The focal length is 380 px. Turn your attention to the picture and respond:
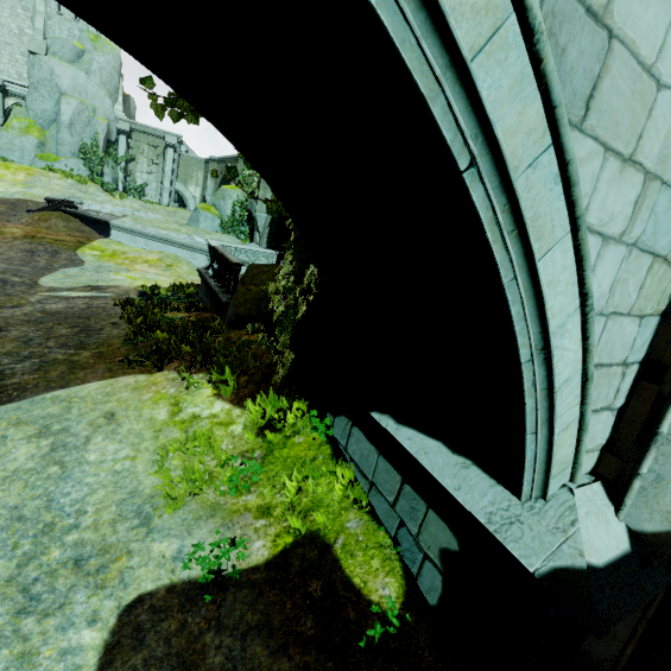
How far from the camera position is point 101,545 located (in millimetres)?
4237

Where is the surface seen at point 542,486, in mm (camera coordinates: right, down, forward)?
(1705, 1238, 3109)

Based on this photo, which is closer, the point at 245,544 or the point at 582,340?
the point at 582,340

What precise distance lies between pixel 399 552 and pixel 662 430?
9.17 feet

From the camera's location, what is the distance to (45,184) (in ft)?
81.2

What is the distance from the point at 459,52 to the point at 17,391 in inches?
289

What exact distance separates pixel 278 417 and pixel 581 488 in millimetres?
3916

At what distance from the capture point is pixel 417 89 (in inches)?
58.6

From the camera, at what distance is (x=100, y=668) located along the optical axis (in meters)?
3.25

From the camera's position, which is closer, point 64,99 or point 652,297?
point 652,297

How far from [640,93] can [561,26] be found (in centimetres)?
78

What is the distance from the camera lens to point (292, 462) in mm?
5257

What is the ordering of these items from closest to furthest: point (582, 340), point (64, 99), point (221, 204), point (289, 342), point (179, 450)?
point (582, 340) → point (179, 450) → point (289, 342) → point (221, 204) → point (64, 99)

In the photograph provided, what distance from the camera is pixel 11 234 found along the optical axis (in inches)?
614

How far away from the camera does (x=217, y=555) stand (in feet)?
13.7

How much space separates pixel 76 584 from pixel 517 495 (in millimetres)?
4225

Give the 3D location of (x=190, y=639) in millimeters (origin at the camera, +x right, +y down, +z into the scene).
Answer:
(-1279, 2690, 3519)

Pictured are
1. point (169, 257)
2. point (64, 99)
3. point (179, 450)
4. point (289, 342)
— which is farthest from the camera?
point (64, 99)

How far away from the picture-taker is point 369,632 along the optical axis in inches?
138

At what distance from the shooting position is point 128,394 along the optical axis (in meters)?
6.26

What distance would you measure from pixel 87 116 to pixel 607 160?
118 feet

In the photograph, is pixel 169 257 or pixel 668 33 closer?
pixel 668 33

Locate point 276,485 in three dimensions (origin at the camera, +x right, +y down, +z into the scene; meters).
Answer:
(-0.75, 1.91, 4.98)
